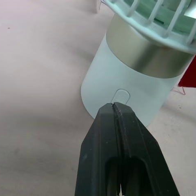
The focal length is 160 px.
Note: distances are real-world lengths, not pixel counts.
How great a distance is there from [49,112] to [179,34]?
0.12 metres

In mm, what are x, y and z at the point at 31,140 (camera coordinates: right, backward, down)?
(-51, -124, 33)

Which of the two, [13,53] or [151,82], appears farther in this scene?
[13,53]

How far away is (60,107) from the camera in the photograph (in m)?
0.15

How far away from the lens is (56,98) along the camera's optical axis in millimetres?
153

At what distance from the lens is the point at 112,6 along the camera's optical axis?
7.3 centimetres

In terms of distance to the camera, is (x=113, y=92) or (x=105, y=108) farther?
(x=113, y=92)

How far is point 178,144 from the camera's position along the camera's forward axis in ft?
0.51

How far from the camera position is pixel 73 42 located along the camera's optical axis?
21.1 centimetres

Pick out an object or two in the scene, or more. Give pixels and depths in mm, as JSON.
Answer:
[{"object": "small oval button", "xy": [121, 96], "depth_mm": 120}]

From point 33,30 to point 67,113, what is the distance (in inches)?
5.11

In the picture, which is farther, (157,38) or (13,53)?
(13,53)

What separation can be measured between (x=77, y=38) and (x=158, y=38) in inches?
6.69

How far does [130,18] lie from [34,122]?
107 millimetres

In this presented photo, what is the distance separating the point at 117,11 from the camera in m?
0.07

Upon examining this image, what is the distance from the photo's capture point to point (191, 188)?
132 mm

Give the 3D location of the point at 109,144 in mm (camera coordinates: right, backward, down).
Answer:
(4, -61, 18)

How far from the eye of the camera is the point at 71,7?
0.28 meters
